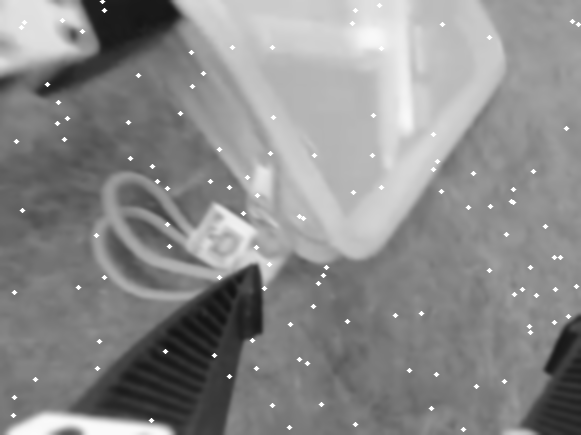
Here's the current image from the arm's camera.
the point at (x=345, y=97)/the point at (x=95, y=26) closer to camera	point at (x=95, y=26)
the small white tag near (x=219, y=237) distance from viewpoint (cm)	24.1
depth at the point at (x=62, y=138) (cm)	22.6
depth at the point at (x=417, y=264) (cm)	26.9
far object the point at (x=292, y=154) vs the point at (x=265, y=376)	point at (x=265, y=376)
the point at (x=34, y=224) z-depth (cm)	22.1
